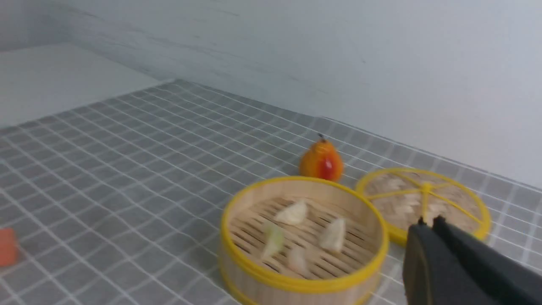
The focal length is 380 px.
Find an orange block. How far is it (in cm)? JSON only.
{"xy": [8, 239], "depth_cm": 47.6}
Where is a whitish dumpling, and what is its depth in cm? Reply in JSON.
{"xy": [332, 237], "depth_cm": 51.3}
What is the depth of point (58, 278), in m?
0.471
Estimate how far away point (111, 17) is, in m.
1.189
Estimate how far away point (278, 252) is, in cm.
49.6
